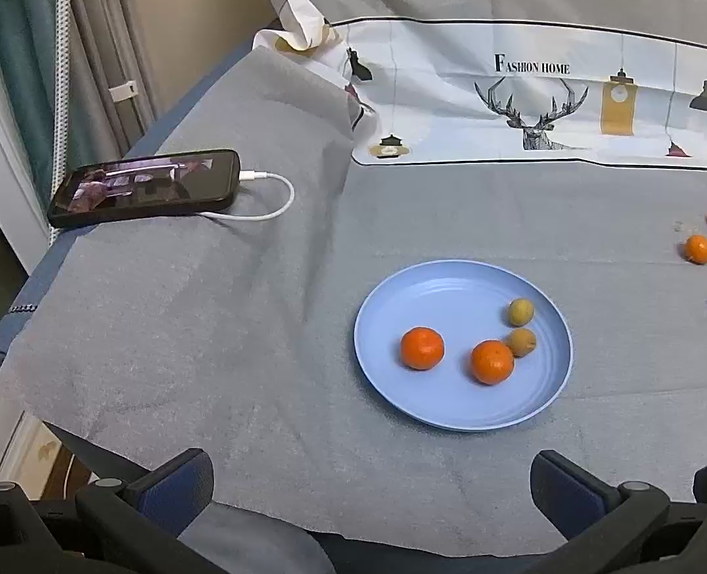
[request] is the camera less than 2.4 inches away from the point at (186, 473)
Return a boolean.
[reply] false
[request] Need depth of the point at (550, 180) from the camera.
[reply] 25.1 inches
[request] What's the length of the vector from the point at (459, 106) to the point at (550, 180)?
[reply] 8.1 inches
